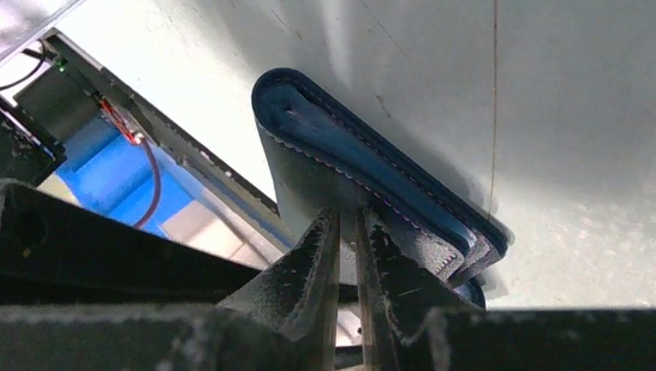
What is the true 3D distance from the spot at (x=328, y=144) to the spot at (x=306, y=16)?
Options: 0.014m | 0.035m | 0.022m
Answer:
0.035m
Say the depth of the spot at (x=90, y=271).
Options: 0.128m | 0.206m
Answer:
0.128m
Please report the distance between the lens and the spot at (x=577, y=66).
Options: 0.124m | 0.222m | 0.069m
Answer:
0.069m
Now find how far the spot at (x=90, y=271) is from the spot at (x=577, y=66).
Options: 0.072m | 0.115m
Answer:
0.115m
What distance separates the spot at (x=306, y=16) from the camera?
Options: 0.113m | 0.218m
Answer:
0.113m
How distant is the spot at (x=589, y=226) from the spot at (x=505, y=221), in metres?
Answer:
0.026m.
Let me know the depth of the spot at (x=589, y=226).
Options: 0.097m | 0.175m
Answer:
0.097m
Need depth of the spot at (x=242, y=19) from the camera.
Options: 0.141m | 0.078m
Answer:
0.141m
